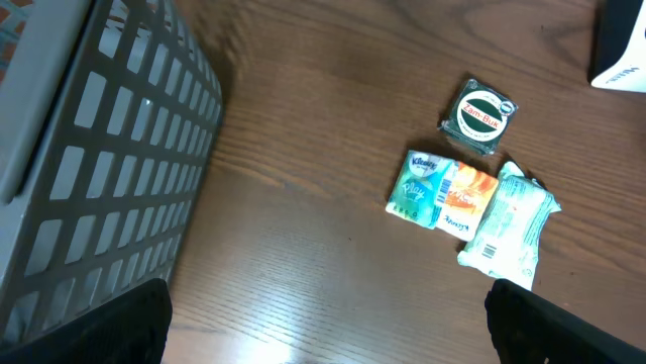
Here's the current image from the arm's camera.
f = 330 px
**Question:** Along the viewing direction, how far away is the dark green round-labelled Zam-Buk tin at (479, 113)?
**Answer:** Estimated at 35.9 centimeters.

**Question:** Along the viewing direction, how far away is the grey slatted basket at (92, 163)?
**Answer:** Estimated at 17.0 centimeters.

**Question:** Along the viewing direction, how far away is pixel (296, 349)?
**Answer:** Estimated at 37.6 centimeters.

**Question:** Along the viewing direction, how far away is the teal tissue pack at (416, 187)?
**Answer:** Estimated at 34.3 centimeters.

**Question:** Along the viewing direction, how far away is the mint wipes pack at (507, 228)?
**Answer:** Estimated at 34.9 centimeters.

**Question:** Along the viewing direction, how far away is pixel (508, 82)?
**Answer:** Estimated at 38.3 centimeters.

